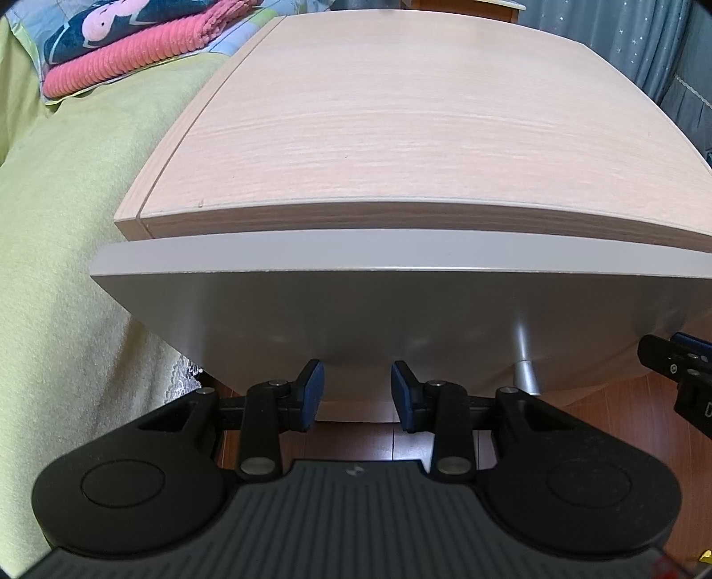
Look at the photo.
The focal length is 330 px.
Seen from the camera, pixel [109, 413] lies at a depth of 26.6 cm.
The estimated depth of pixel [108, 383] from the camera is 27.0 cm.
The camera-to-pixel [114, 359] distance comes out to 28.1 cm.
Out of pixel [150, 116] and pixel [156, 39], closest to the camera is pixel [150, 116].
